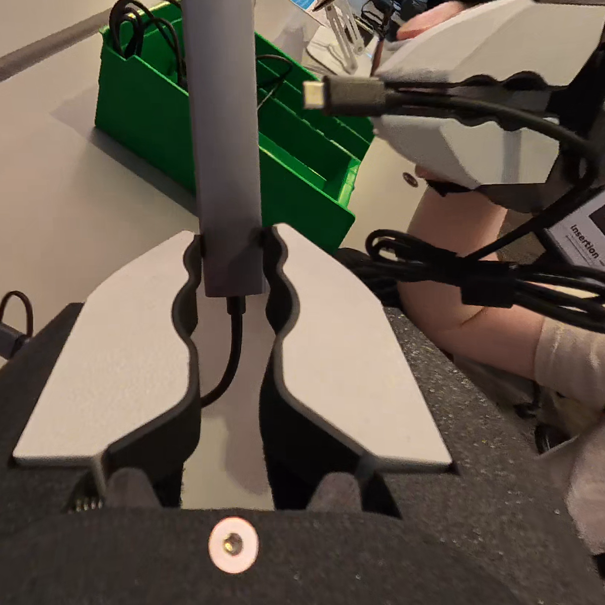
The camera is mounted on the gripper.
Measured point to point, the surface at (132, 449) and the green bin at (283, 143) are 54.7 centimeters apart.
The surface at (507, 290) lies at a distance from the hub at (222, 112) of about 17.2 centimeters.
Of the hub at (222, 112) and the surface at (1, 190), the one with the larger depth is the surface at (1, 190).
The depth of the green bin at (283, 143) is 55.0 centimeters.
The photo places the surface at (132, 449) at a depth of 6.4 centimeters.
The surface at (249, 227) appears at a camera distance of 13.5 centimeters.
